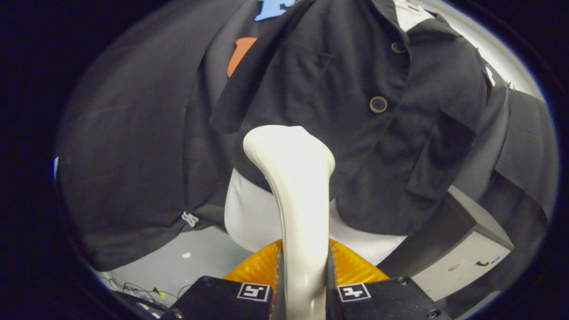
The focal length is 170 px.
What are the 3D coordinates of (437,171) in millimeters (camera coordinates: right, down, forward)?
(234, 12, 190)

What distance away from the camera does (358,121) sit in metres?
0.202

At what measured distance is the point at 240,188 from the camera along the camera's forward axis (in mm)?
255

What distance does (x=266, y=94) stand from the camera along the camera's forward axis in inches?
8.64

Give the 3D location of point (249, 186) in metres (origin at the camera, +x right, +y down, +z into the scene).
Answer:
(-0.052, 0.044, 0.247)

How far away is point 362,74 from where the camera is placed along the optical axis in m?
0.189

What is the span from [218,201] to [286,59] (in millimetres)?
1190

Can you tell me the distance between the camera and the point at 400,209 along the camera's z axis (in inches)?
8.63

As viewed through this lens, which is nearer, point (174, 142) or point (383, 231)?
point (383, 231)

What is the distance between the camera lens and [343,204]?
23.6cm

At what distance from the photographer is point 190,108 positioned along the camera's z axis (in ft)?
2.486

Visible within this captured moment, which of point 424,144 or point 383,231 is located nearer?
point 424,144

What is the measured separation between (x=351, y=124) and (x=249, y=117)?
0.454ft

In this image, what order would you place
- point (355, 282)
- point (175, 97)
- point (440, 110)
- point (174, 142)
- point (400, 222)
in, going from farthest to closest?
point (174, 142)
point (175, 97)
point (400, 222)
point (440, 110)
point (355, 282)

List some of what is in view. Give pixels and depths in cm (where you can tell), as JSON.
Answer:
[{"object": "white box-like stand", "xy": [462, 263]}, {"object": "white under-layer", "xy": [251, 218], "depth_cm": 26.2}, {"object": "black buttoned shirt", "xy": [336, 84], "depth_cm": 19.9}, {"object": "cream-white garment steamer", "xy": [296, 201], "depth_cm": 12.3}]

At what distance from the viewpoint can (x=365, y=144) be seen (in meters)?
0.205

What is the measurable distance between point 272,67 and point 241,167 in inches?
6.59

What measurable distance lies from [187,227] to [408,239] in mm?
1323
